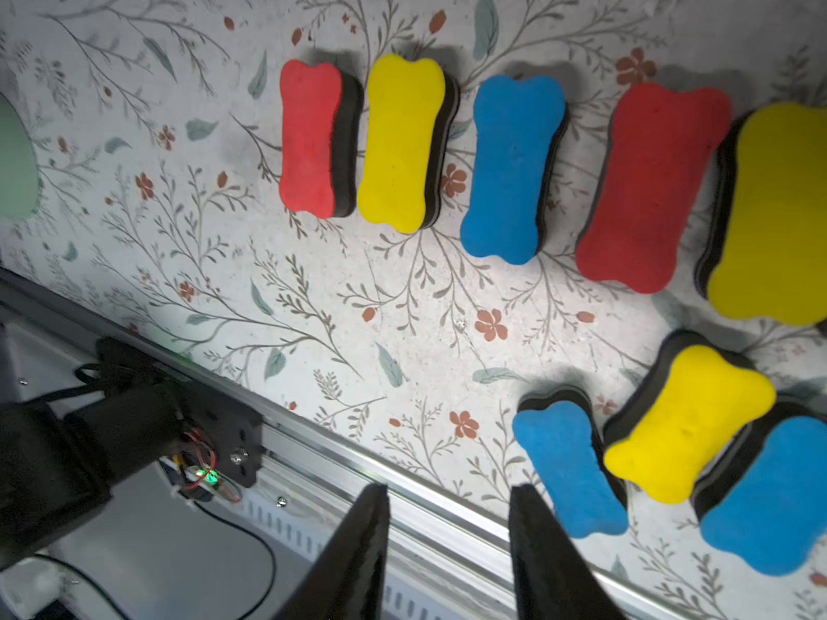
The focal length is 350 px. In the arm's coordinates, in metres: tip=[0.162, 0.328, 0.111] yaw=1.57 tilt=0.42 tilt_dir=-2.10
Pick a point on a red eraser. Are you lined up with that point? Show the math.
Red eraser: at (669, 130)
Going straight down, the gripper lands at: (524, 356)
Offset right in the image ≈ 0.051 m
Offset up in the image ≈ 0.099 m
Image right, in the arm's axes = (cos(yaw), sin(yaw)) = (cos(1.57), sin(1.57)) = (0.001, 1.000)
Image up, in the arm's axes = (-sin(yaw), cos(yaw)) = (-1.000, 0.001)
Move = offset right × image right + offset up × image up = 0.051 × (0.001, 1.000) + 0.099 × (-1.000, 0.001) = (-0.099, 0.051) m
New position = tip + move = (0.162, 0.328) + (-0.099, 0.051) = (0.063, 0.379) m
Distance to move = √((-0.099)² + 0.051²) = 0.111 m
Lined up (within 0.02 m)? 0.111 ≥ 0.02, so no
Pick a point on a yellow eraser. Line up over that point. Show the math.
Yellow eraser: at (810, 153)
Going straight down, the gripper lands at: (524, 356)
Offset right in the image ≈ 0.093 m
Offset up in the image ≈ 0.090 m
Image right, in the arm's axes = (cos(yaw), sin(yaw)) = (cos(1.57), sin(1.57)) = (0.001, 1.000)
Image up, in the arm's axes = (-sin(yaw), cos(yaw)) = (-1.000, 0.001)
Move = offset right × image right + offset up × image up = 0.093 × (0.001, 1.000) + 0.090 × (-1.000, 0.001) = (-0.090, 0.093) m
New position = tip + move = (0.162, 0.328) + (-0.090, 0.093) = (0.072, 0.421) m
Distance to move = √((-0.090)² + 0.093²) = 0.129 m
Lined up already (within 0.02 m)? 0.129 ≥ 0.02, so no
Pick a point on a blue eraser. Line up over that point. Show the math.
Blue eraser: at (517, 108)
Going straight down, the gripper lands at: (524, 356)
Offset right in the image ≈ -0.005 m
Offset up in the image ≈ 0.110 m
Image right, in the arm's axes = (cos(yaw), sin(yaw)) = (cos(1.57), sin(1.57)) = (0.001, 1.000)
Image up, in the arm's axes = (-sin(yaw), cos(yaw)) = (-1.000, 0.001)
Move = offset right × image right + offset up × image up = -0.005 × (0.001, 1.000) + 0.110 × (-1.000, 0.001) = (-0.110, -0.005) m
New position = tip + move = (0.162, 0.328) + (-0.110, -0.005) = (0.052, 0.323) m
Distance to move = √((-0.110)² + (-0.005)²) = 0.110 m
Lined up already (within 0.02 m)? 0.110 ≥ 0.02, so no
